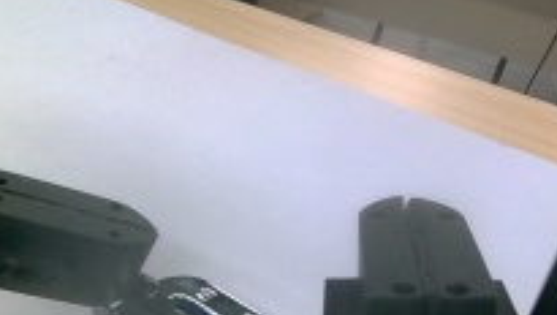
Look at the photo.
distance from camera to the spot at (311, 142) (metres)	0.278
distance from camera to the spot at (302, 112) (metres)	0.301
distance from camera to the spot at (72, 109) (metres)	0.301
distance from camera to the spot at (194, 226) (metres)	0.230
